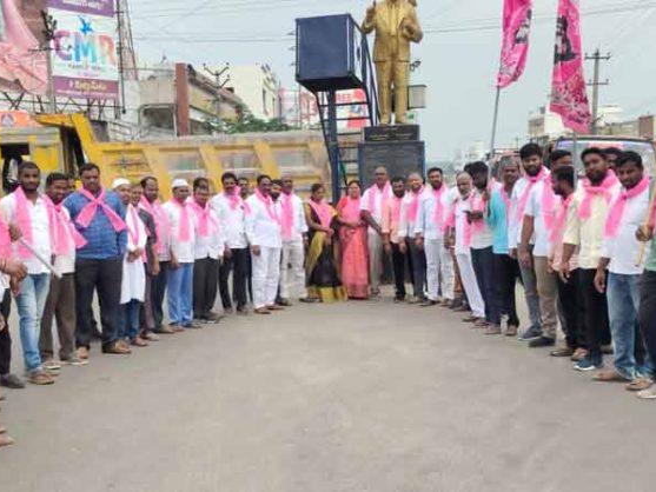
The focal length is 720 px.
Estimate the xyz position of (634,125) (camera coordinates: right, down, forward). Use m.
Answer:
(25.07, -9.88, 59.39)

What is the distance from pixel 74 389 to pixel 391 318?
12.9ft

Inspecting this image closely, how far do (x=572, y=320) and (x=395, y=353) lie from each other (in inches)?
63.1

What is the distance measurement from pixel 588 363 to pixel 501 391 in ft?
3.44

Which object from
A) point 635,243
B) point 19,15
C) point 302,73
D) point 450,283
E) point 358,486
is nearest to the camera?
point 358,486

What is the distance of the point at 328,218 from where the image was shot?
1014 centimetres

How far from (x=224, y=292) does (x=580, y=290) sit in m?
4.73

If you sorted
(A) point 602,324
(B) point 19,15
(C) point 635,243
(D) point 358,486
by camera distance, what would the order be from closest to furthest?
(D) point 358,486
(C) point 635,243
(A) point 602,324
(B) point 19,15

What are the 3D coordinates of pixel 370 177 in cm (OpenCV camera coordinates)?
(66, -108, 1135)

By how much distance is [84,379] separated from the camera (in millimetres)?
6063

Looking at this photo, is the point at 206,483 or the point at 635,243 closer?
the point at 206,483

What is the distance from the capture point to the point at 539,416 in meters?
4.76

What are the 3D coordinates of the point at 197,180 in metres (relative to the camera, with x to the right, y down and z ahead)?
(-1.57, -0.78, 8.66)

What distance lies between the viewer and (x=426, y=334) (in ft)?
24.6

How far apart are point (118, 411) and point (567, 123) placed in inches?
187

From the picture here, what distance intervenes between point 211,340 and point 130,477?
3.63 m

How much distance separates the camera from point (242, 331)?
7.96 meters

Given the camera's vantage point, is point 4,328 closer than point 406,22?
Yes

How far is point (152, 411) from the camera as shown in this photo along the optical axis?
5.08m

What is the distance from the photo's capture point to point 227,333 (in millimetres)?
7869

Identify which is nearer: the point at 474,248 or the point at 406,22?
the point at 474,248

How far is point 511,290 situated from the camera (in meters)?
7.68

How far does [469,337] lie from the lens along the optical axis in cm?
740
